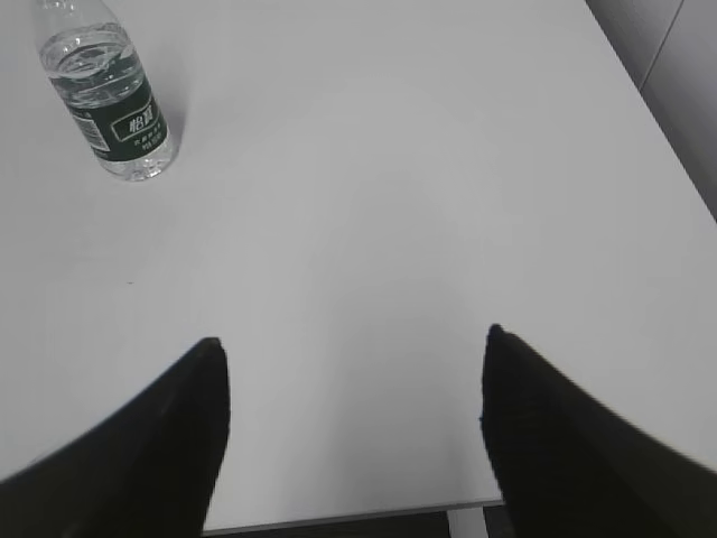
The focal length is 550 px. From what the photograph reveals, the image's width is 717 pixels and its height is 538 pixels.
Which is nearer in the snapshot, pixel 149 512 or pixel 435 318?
pixel 149 512

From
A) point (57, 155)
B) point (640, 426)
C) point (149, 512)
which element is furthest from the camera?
point (57, 155)

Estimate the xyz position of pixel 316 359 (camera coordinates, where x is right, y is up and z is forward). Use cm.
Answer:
(-2.9, -7.1, 35.3)

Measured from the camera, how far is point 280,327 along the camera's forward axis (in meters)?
0.367

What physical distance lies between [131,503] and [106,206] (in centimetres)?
40.7

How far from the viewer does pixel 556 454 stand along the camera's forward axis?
84 millimetres

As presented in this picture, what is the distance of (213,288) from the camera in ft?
1.269

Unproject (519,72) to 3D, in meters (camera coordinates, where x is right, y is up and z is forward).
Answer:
(0.149, 0.166, 0.520)

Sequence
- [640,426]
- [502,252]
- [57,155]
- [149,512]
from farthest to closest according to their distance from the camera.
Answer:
1. [57,155]
2. [502,252]
3. [640,426]
4. [149,512]

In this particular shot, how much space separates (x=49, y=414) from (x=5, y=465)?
0.035 m

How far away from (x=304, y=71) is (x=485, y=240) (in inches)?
9.93

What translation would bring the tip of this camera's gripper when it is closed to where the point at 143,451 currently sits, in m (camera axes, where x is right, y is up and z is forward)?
(-0.029, -0.002, -0.045)

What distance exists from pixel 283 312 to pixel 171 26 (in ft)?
1.215

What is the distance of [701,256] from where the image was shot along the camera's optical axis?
39.3 centimetres

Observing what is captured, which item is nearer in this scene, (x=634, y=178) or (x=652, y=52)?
(x=634, y=178)

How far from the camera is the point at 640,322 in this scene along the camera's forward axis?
1.191 feet

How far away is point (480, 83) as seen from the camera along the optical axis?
511 mm

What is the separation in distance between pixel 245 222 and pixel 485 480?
0.803ft

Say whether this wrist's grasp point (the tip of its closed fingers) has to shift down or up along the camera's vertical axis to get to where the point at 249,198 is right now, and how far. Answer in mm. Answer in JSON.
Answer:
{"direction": "up", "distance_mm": 65}

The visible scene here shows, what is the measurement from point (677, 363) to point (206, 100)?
429mm

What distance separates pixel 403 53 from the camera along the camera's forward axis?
0.542 m

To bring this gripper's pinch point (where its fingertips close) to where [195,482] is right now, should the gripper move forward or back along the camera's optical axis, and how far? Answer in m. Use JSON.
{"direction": "back", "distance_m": 0.024}

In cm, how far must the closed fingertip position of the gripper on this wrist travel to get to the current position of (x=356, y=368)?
23.4

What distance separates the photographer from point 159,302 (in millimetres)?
382

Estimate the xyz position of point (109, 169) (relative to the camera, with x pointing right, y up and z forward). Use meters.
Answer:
(-0.198, 0.062, 0.436)

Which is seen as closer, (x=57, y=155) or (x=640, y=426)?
(x=640, y=426)

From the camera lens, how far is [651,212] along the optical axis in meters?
0.417
